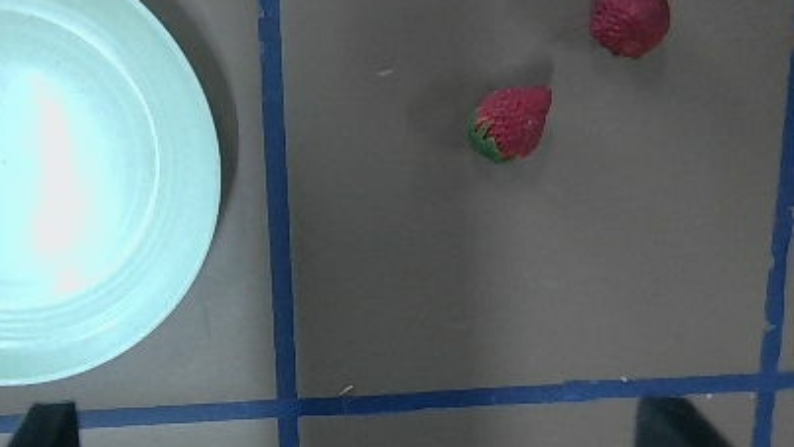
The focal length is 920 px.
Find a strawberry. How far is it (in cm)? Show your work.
Position in the image: (507, 125)
Endpoints: (497, 159), (520, 88)
Size in pixels = sqrt((520 - 497)^2 + (159 - 88)^2) = 75 px
Real size ≈ 3.3 cm
Distance from the camera = focal length * real size / size in pixels = 920 * 3.3 / 75 = 40.5 cm
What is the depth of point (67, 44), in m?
0.404
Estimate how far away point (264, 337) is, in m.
0.452
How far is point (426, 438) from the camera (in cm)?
46.9
